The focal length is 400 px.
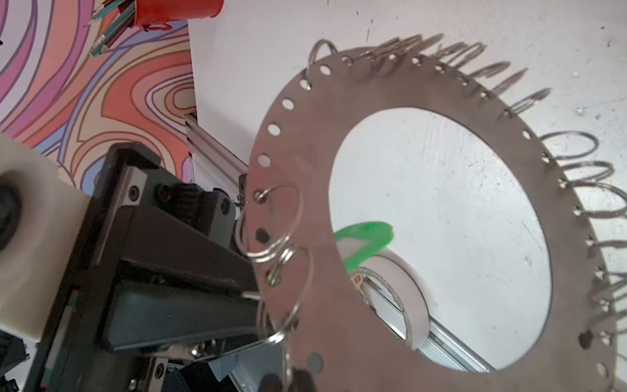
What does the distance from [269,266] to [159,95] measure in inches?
24.98

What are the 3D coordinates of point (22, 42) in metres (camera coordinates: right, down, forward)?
(-0.407, -0.201, 0.514)

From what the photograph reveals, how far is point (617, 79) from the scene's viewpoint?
8.60 inches

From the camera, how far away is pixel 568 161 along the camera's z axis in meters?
0.250

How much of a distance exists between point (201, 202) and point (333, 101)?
0.090 meters

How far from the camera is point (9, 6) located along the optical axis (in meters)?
0.489

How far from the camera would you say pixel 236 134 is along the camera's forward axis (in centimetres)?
58.0

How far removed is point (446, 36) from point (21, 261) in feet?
0.905

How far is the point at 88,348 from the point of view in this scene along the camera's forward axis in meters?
0.130

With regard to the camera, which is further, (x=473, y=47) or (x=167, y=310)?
(x=473, y=47)

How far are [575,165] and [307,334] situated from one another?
0.211 m

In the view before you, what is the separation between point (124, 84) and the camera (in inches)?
24.58

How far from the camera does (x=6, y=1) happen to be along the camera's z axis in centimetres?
48.5

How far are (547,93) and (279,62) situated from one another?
27.9 centimetres

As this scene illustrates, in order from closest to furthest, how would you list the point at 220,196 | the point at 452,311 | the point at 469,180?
the point at 220,196 < the point at 469,180 < the point at 452,311

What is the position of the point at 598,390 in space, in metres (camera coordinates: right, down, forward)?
(0.093, 0.059, 0.145)

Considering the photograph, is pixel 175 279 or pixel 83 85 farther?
pixel 83 85

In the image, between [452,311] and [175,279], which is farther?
[452,311]

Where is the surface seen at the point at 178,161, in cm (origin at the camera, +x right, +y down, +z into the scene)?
(-26.1, -6.3, 74.6)

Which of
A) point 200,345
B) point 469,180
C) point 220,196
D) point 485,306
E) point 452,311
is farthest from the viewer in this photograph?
point 452,311

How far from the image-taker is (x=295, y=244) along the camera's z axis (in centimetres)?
12.1

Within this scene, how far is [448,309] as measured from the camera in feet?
1.186

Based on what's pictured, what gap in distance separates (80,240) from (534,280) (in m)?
0.281
